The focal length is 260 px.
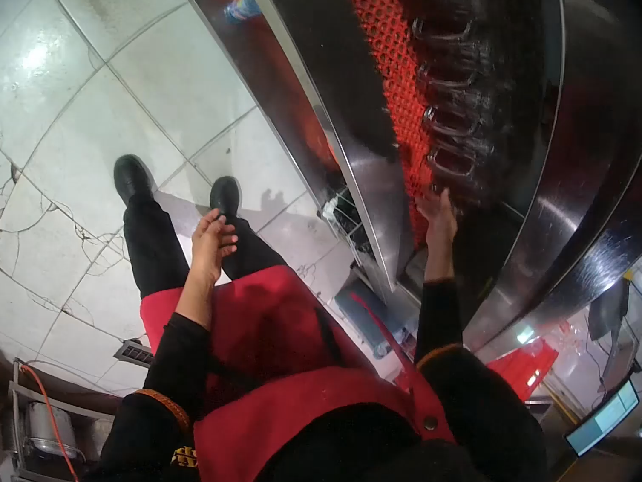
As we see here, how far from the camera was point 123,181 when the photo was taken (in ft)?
1.830

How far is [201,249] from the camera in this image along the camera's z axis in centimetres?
38.5

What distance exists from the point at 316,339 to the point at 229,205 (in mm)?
556

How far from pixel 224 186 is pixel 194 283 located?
499 mm

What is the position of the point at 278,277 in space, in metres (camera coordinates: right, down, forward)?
(-0.080, 0.069, 0.488)

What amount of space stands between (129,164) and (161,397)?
615mm

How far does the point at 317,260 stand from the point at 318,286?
0.198 meters

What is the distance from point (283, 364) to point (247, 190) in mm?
606

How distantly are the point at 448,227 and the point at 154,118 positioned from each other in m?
0.762

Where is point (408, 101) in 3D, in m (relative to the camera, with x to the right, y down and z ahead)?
(0.158, -0.246, 0.401)

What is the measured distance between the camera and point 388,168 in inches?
18.62

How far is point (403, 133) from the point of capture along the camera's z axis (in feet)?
1.439

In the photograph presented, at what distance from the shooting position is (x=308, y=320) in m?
0.469

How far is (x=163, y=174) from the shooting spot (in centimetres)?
65.6

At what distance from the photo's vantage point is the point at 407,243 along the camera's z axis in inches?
27.44

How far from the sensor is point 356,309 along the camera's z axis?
5.764 feet

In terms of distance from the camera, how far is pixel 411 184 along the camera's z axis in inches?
21.17

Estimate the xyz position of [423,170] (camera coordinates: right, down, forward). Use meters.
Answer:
(0.229, -0.154, 0.538)
